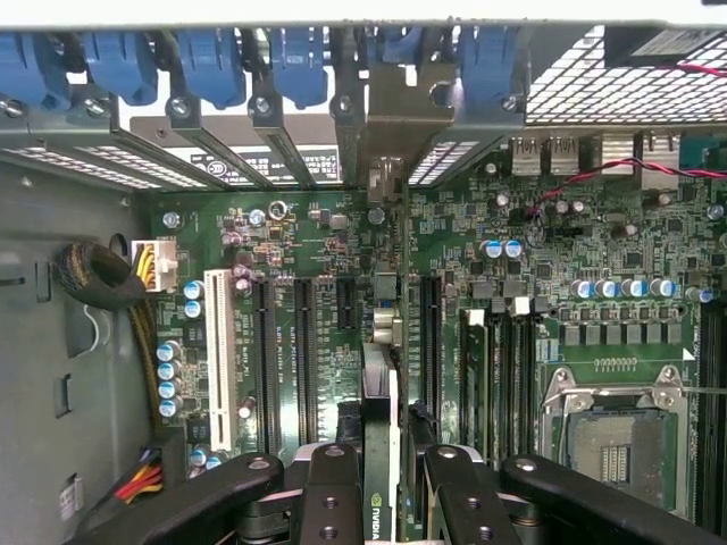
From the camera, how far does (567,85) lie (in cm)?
13.7

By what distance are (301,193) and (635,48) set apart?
0.158 m

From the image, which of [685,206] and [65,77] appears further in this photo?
[685,206]

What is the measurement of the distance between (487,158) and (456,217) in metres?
0.032

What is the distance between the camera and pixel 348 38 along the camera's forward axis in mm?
100

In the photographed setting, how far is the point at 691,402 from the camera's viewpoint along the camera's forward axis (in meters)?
0.227

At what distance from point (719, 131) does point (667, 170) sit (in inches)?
2.46

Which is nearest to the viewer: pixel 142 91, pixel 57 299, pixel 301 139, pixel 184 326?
pixel 142 91

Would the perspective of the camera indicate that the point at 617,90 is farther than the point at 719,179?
No

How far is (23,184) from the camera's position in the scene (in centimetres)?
14.3

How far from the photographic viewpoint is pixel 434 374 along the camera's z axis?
222mm

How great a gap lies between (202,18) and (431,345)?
0.590ft

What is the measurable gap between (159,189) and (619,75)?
0.187 m

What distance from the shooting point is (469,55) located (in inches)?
3.77

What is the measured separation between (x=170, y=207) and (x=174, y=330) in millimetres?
61

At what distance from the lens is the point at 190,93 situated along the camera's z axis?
4.19 inches

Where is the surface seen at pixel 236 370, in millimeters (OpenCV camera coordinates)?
(-62, 46, 220)

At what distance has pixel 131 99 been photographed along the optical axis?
102 mm

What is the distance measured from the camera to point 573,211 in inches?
8.53

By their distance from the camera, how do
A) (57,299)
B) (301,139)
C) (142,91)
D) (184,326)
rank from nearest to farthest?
(142,91)
(301,139)
(57,299)
(184,326)

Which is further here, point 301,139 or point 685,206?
point 685,206

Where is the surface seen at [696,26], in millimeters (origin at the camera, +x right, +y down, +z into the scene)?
(55, -41, 72)

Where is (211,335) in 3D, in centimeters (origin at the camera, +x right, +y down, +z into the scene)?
(-7.0, 2.7, 20.8)
